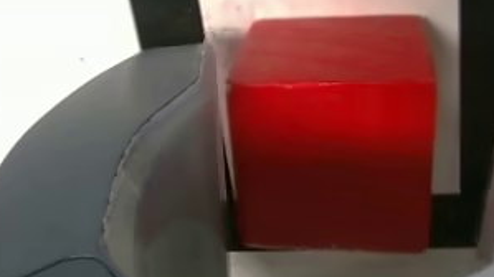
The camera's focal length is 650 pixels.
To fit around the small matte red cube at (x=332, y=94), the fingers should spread 0.04 m.
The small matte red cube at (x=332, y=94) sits 0.12 m from the camera.
